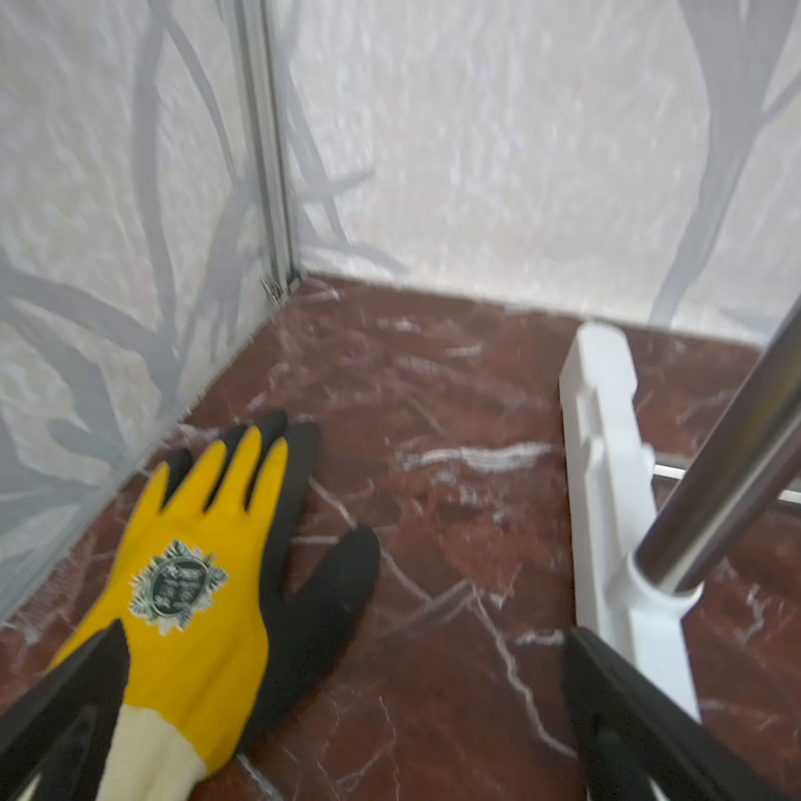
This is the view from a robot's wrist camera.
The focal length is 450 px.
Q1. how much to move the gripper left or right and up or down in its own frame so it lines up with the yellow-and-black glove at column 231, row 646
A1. Left 4.6 centimeters, down 8.4 centimeters.

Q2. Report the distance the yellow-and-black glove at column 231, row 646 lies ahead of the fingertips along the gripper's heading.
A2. 6.2 centimeters.

